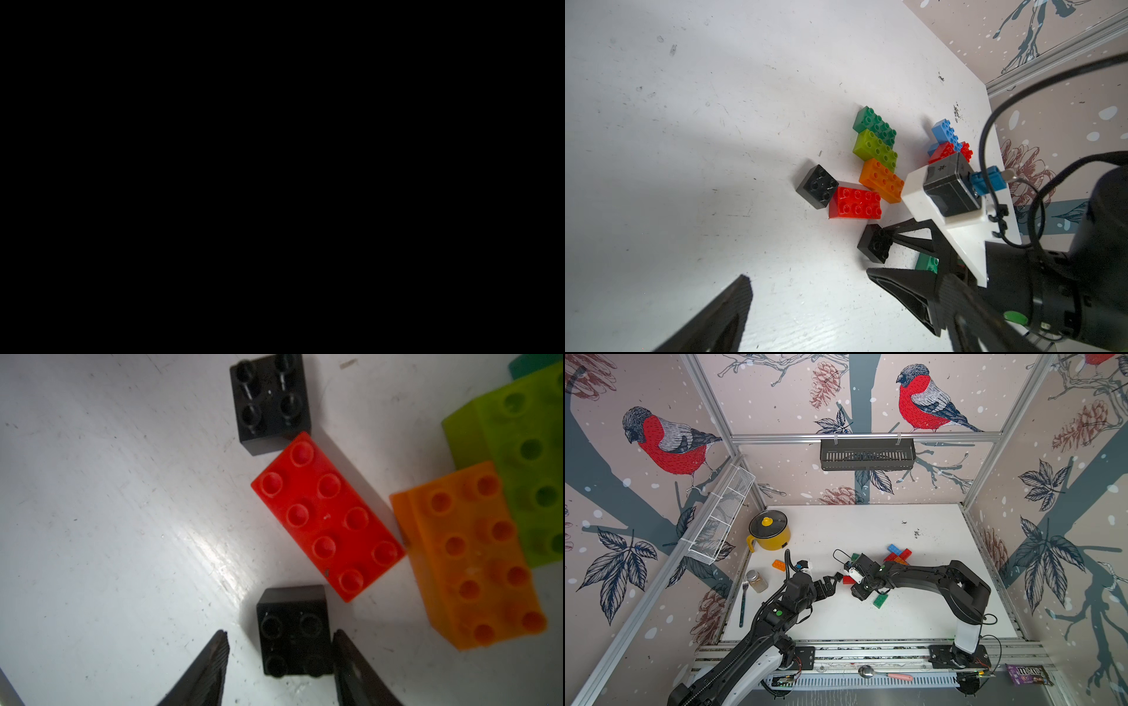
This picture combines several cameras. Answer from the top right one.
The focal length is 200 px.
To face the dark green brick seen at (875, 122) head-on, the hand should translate 4 centimetres to the right and 2 centimetres up.
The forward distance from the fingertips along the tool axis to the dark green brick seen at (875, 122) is 22 centimetres.
